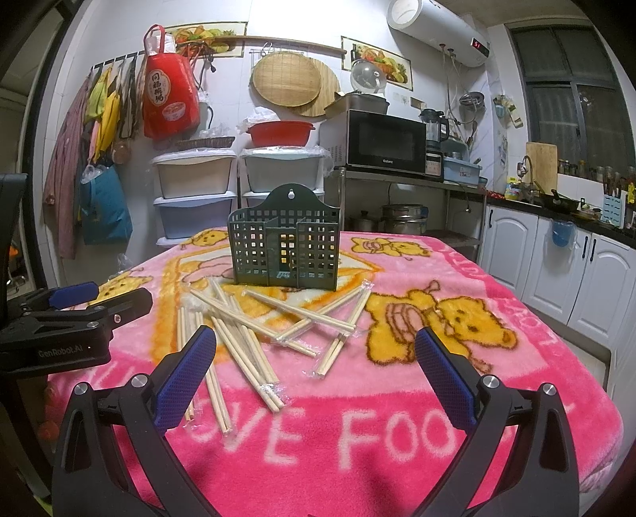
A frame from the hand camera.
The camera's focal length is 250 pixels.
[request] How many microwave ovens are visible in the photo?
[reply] There is one microwave oven visible.
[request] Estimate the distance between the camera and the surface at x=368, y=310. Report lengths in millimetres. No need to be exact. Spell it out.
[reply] Three hundred nineteen millimetres.
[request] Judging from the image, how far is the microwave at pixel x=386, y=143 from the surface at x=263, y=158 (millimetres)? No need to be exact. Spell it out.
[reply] Five hundred thirty-six millimetres.
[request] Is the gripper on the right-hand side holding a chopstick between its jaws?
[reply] No, it is not.
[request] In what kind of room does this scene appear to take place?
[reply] The scene appears to take place in a kitchen.
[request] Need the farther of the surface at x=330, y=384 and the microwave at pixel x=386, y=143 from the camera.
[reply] The microwave at pixel x=386, y=143.
